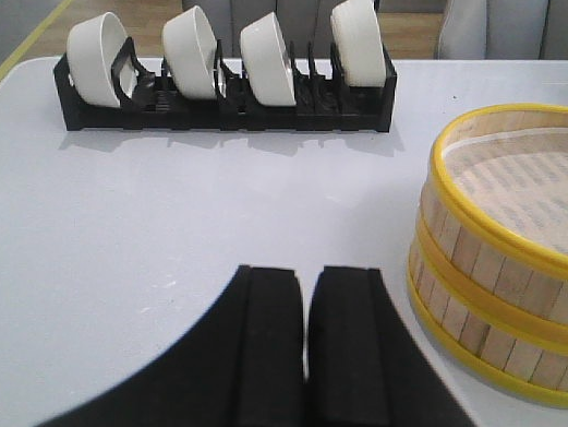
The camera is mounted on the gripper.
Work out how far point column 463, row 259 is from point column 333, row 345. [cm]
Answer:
approx 30.7 cm
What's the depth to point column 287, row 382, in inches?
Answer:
The depth is 3.2 in.
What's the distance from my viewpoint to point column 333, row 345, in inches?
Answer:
Around 3.5 in.
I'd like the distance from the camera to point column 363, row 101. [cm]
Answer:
I'd estimate 69.2 cm.
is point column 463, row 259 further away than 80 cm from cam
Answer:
Nope
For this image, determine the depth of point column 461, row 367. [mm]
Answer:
Looks like 412 mm.
